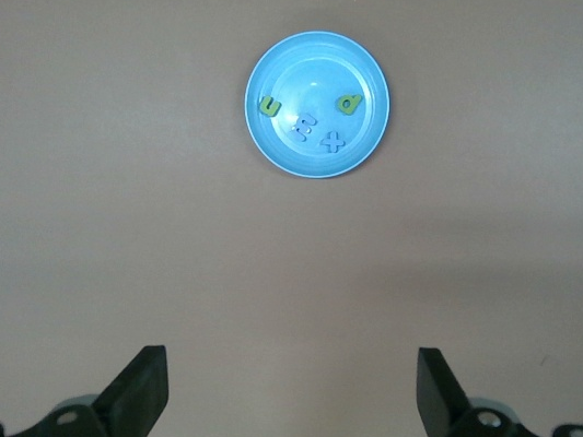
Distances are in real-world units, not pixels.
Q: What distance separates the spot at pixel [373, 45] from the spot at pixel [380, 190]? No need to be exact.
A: 8 inches
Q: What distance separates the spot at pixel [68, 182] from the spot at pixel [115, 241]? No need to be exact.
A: 4 inches
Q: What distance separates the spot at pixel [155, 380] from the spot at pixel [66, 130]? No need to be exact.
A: 24 inches
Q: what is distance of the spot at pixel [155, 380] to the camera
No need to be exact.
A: 6 inches
